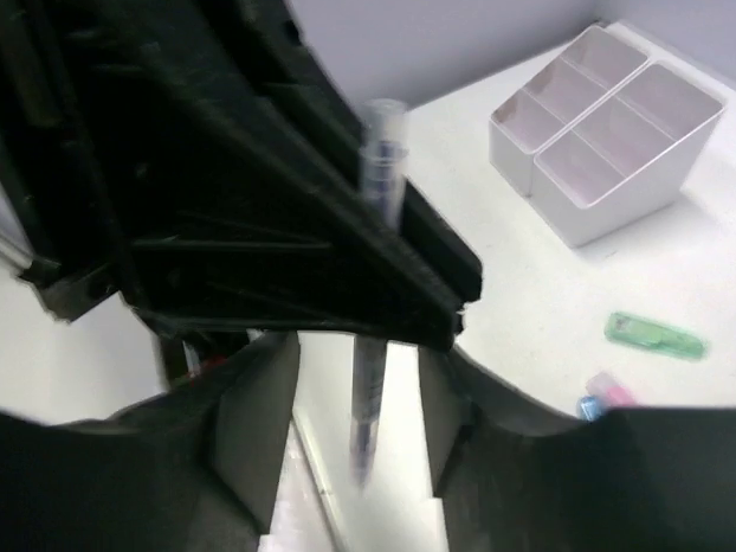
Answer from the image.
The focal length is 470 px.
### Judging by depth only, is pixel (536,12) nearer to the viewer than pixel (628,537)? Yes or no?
No.

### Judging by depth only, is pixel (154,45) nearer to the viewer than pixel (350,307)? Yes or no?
Yes.

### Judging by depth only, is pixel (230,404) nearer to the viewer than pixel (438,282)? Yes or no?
Yes.

